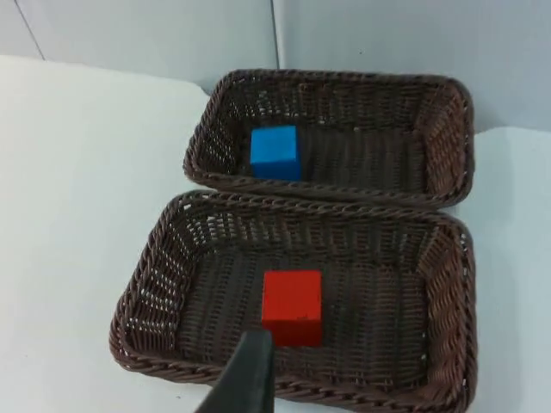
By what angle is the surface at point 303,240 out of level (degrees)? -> 71°
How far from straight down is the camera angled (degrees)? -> 42°
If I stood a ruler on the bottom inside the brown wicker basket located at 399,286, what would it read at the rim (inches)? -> 2.1 inches
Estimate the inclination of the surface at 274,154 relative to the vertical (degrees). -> 85°
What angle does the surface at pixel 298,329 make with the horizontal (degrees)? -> 89°
